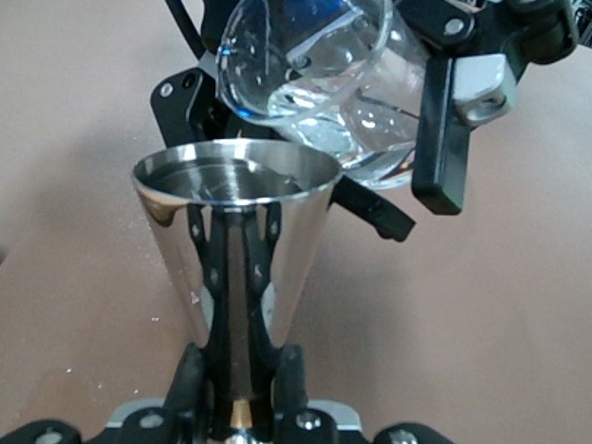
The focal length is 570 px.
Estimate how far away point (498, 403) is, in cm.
26.7
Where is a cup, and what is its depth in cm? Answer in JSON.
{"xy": [321, 60], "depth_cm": 16.3}
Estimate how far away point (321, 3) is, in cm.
16.7
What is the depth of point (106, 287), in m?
0.255
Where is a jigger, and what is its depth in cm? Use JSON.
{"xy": [236, 208], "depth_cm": 10.6}
